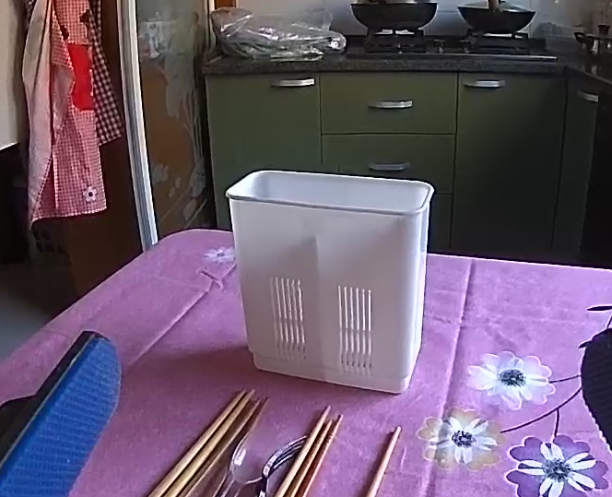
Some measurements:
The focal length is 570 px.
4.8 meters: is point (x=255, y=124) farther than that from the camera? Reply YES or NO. NO
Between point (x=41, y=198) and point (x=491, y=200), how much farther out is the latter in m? Depth-wise, point (x=491, y=200) exceeds point (x=41, y=198) by 0.64 meters.
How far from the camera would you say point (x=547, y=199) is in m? The camera is separated from point (x=547, y=199) by 1.96 meters.
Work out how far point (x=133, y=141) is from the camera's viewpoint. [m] Relative to the camera, point (x=133, y=141) sits at a depth of 1.39 meters.
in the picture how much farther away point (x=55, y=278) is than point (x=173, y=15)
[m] Point (x=55, y=278) sits deeper in the scene than point (x=173, y=15), by 0.50 meters.
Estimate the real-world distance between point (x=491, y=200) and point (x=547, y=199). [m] A straight line from point (x=491, y=200) to point (x=547, y=199) would be 0.21 meters long.
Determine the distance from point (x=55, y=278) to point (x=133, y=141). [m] Point (x=133, y=141) lies at a distance from point (x=55, y=278) of about 1.01 meters.
